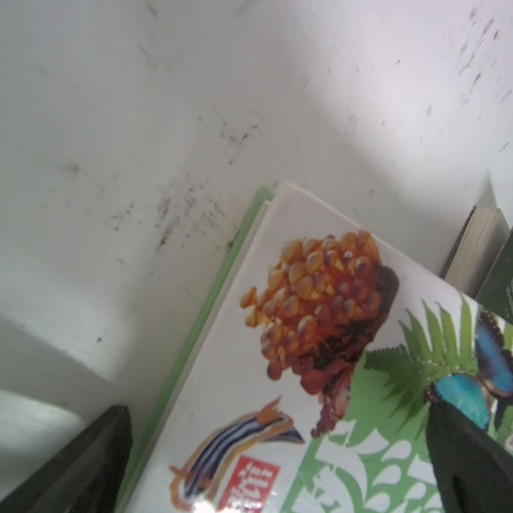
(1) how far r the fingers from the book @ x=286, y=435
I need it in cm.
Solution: Approx. 0.4 centimetres.
